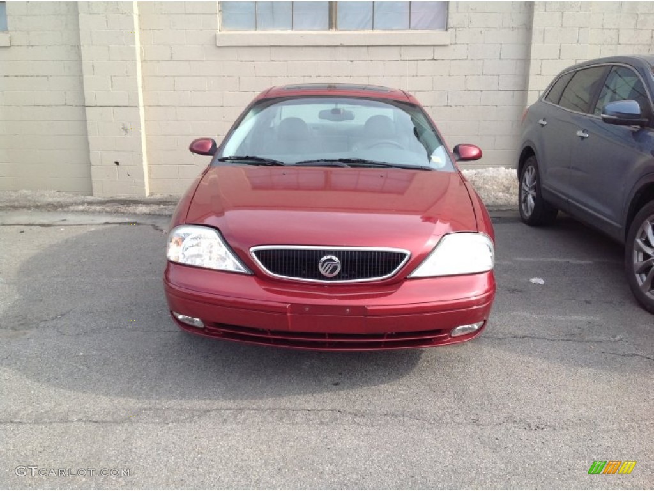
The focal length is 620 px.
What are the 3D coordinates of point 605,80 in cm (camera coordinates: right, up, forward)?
(247, 146, 550)

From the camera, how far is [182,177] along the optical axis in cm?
871

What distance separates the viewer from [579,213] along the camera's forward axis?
556 centimetres

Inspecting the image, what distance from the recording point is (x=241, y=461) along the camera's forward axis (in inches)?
108

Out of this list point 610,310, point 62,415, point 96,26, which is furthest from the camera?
point 96,26

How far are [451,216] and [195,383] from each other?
169 cm

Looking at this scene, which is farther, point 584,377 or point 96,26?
point 96,26

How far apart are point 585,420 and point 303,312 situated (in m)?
1.51

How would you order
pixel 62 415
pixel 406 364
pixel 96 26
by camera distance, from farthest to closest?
pixel 96 26, pixel 406 364, pixel 62 415

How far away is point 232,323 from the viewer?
3199mm

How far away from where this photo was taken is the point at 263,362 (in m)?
3.65

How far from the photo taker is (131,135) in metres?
8.40

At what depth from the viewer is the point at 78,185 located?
877 centimetres

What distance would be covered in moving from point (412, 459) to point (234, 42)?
6842mm

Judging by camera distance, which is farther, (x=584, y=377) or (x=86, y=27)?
(x=86, y=27)

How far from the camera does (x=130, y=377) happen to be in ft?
11.5

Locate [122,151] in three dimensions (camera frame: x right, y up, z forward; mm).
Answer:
(-2772, 1280, 8445)

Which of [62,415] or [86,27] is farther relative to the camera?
[86,27]

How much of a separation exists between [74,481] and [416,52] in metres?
7.20

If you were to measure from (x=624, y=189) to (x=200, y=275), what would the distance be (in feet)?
11.0

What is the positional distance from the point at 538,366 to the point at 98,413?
2464 millimetres

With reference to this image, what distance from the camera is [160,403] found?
3.22 metres

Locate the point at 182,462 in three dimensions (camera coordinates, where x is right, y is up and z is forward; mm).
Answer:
(-636, -953, 2732)
